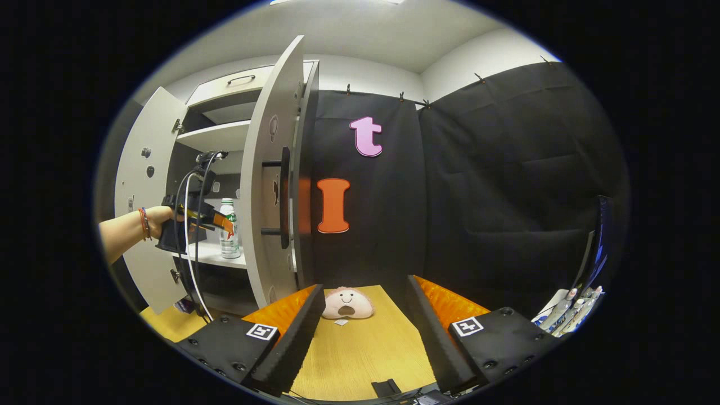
the depth at the bottle at x=230, y=246?
A) 829mm B) 429mm
Answer:
B
How far is the spot at pixel x=441, y=178 beyond the pale plush toy at x=347, y=302 as seen from the camera?
A) 201mm B) 391mm C) 103mm
Answer:
B
Depth reading at the spot at pixel x=390, y=183?
A) 1011mm B) 1739mm
Answer:
A
How far off is the spot at pixel x=447, y=235 from whoever took this picture?
A) 1447mm B) 956mm
Answer:
B
Give an estimate of the distance between the bottle at x=230, y=246 and the pale plush toy at x=347, y=302.
A) 862mm B) 2776mm C) 1547mm D) 480mm
Answer:
D
